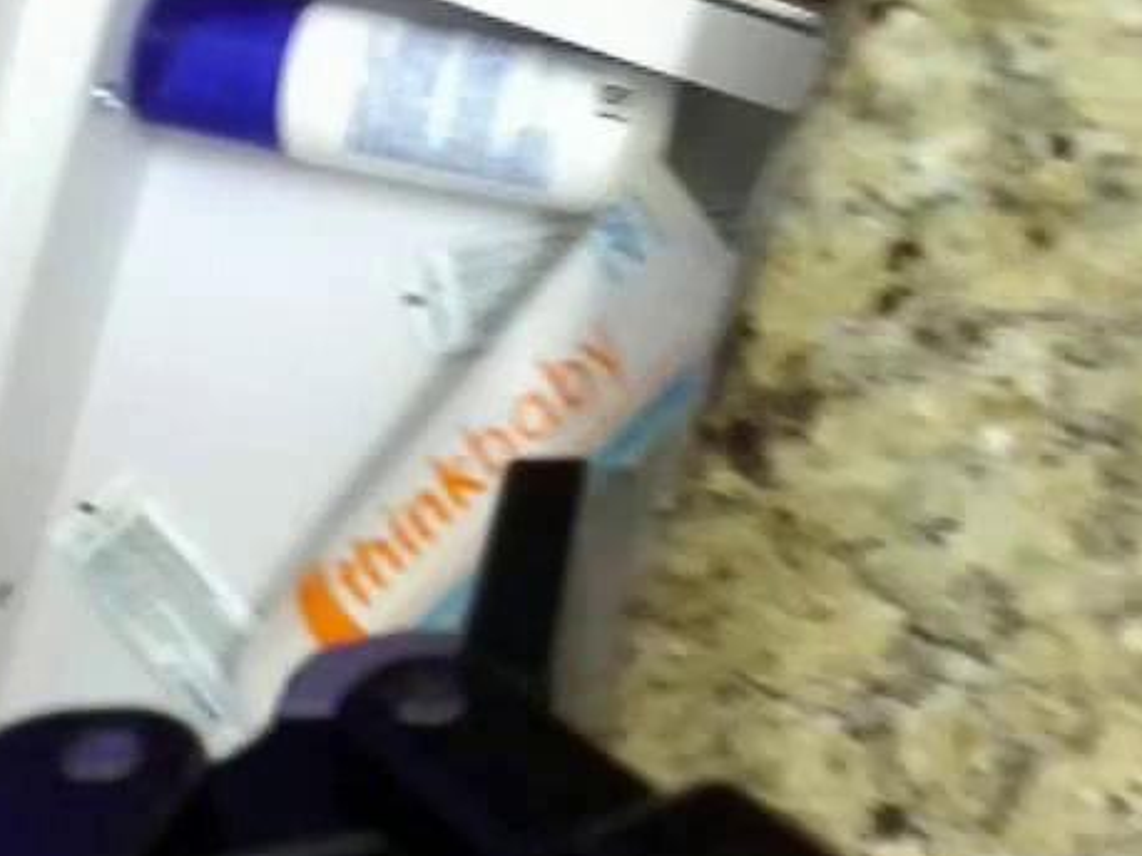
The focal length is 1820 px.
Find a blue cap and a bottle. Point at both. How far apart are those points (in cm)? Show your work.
Blue cap: pixel (220, 26), depth ≈ 39.5 cm
Bottle: pixel (384, 95), depth ≈ 39.7 cm
Difference across the image ≈ 3.8 cm
Depth difference = 39.7 − 39.5 = 0.2 cm
Straight-line distance = √(difference across the image² + depth difference²) = √(3.8² + 0.2²) = 3.8 cm
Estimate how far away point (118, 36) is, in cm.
39.0
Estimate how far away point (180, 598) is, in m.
0.462
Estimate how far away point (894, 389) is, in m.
0.318
